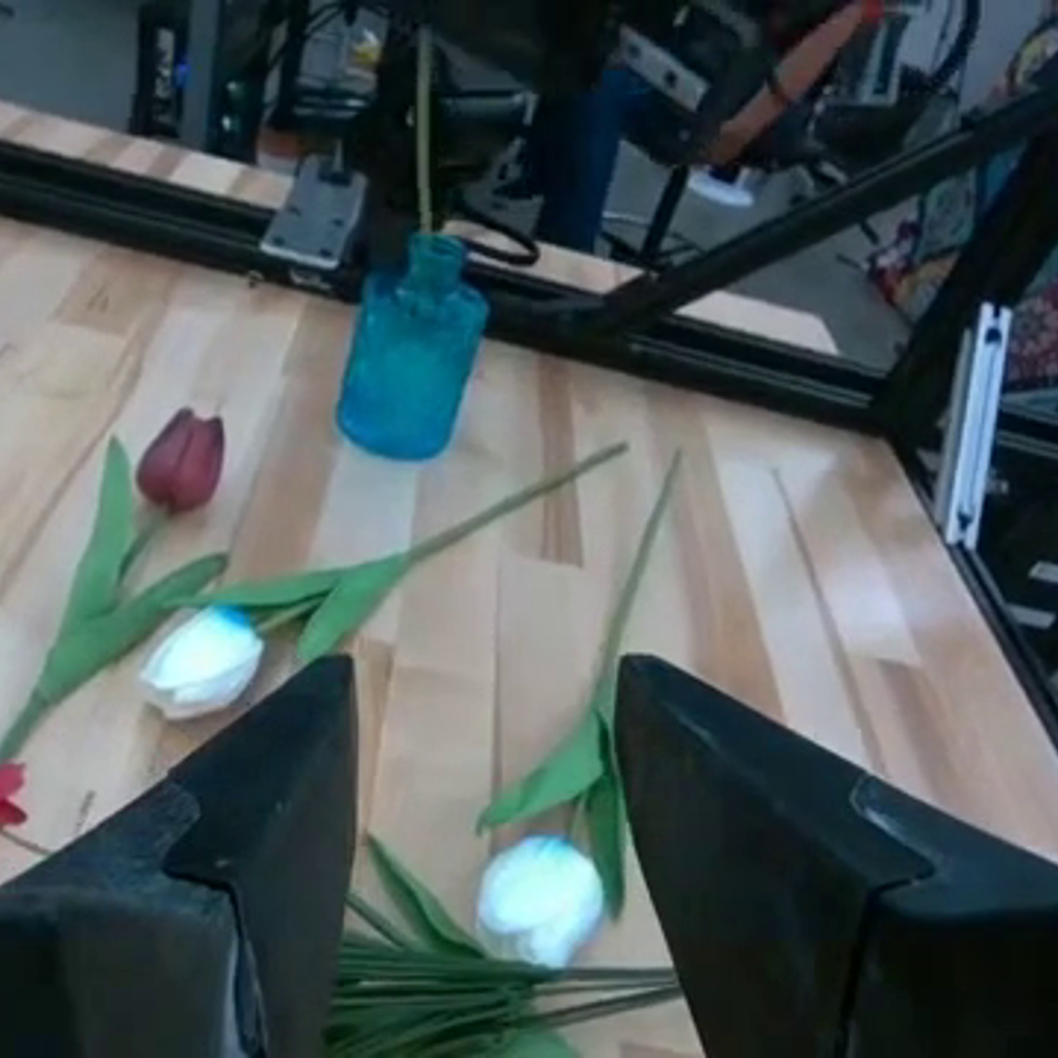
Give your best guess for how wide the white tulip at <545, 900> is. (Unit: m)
It measures about 0.039 m.

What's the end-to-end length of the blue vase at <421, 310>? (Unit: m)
I make the blue vase at <421, 310> about 0.113 m.

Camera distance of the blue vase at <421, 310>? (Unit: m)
Looks like 0.465 m.

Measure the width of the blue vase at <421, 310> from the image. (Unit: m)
Looks like 0.061 m.

